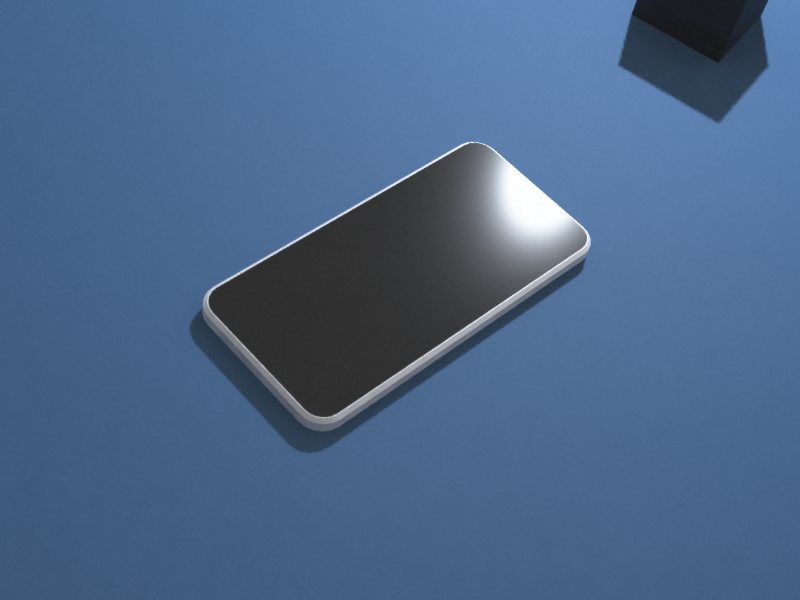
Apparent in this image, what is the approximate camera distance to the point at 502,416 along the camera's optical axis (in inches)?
19.68

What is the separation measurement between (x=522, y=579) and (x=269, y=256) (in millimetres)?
161

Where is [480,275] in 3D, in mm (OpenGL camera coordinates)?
(33, 10, -530)

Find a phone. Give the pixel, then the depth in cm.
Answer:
(393, 283), 52.1 cm

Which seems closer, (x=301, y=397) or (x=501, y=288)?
(x=301, y=397)

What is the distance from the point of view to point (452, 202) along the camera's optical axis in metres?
0.55

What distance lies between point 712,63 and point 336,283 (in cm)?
24.8

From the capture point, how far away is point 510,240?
0.54 meters

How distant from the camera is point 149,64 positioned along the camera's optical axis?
1.926 feet

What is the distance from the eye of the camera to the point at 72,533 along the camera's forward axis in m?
0.44

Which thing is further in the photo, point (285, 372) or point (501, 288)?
point (501, 288)

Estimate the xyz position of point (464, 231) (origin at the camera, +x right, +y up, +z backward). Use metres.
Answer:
(0.027, 0.028, -0.543)

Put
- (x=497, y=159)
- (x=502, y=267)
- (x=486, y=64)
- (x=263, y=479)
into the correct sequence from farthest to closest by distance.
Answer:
(x=486, y=64), (x=497, y=159), (x=502, y=267), (x=263, y=479)

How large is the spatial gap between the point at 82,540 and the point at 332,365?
0.364ft

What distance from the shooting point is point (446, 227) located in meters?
0.54

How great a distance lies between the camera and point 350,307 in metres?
0.51

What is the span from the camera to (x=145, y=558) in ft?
1.45

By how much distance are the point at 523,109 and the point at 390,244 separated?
0.12m
